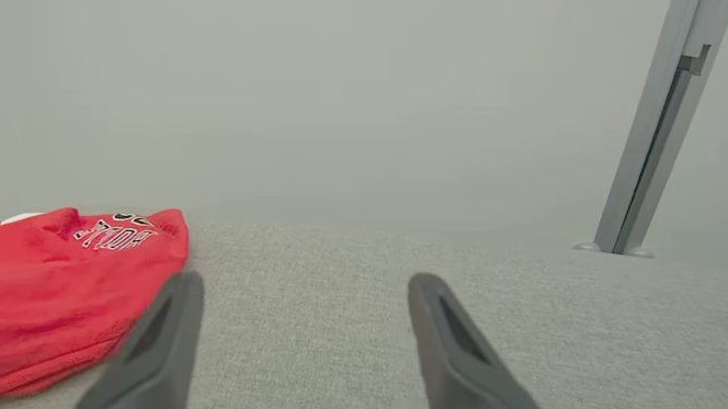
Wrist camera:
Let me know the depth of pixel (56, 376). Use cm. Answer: 24.0
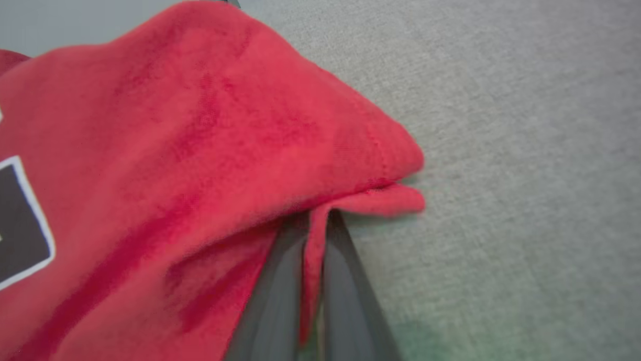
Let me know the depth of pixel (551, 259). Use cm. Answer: 7.3
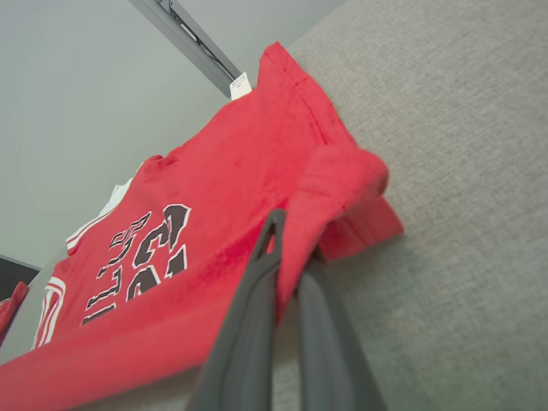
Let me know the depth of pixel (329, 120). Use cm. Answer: 17.8
